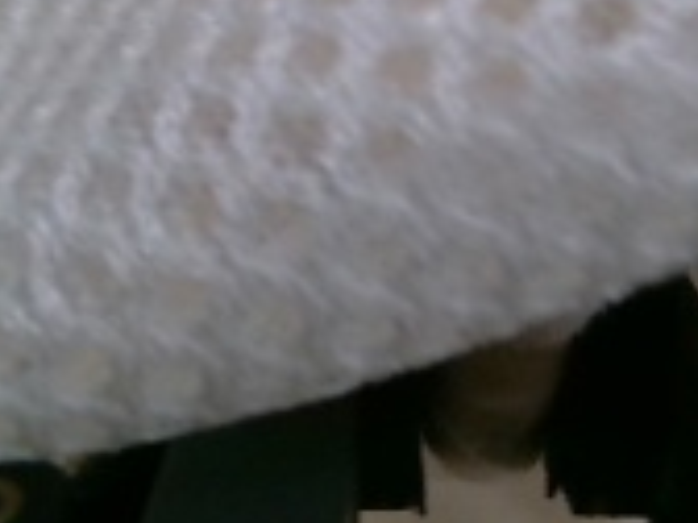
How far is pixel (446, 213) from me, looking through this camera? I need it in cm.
7.1 cm.

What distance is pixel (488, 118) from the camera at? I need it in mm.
69 mm.

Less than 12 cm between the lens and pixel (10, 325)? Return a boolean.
True

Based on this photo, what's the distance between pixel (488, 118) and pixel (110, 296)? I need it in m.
0.034 m.

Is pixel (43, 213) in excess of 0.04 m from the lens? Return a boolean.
True

